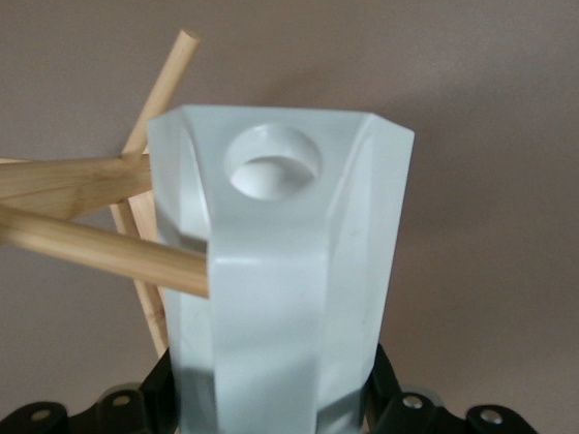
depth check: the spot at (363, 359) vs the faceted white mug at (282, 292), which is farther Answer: The spot at (363, 359).
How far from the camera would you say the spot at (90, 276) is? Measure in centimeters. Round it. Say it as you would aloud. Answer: Thirty-eight centimetres.
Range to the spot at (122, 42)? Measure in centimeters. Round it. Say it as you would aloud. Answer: Thirty-four centimetres.
